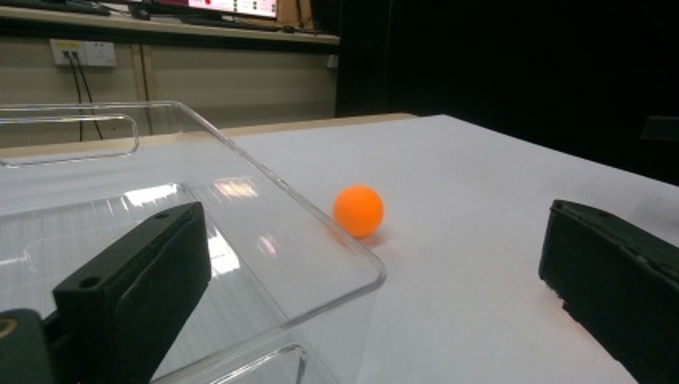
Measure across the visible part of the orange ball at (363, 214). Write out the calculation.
Actual size ≈ 3.9 cm
Opposite edges: (341, 192), (377, 228)
Apparent size = √((377 − 341)² + (228 − 192)²) = 51 px
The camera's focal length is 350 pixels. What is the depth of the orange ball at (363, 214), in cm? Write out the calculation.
Depth = focal length × actual size / apparent size = 350 × 3.9 / 51 = 26.8 cm
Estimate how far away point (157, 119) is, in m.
0.281
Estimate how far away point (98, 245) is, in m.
0.231
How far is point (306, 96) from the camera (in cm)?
183.8
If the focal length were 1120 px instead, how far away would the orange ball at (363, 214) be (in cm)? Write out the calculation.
Depth = focal length × actual size / apparent size = 1120 × 3.9 / 51 = 85.6 cm
